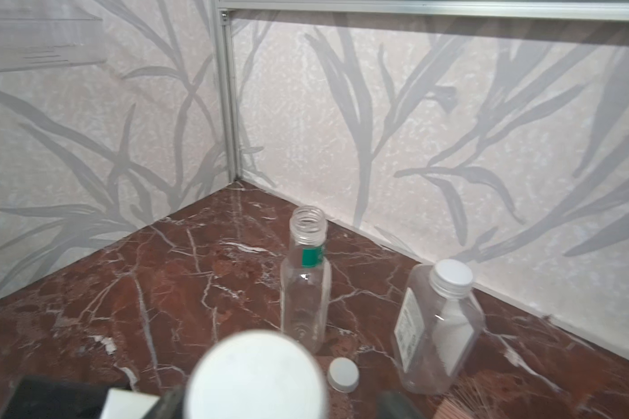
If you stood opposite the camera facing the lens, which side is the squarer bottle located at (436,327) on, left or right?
Left
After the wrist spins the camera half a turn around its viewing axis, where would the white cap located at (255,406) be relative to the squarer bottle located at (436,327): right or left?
Right
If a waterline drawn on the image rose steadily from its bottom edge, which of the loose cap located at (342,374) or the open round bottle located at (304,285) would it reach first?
The loose cap
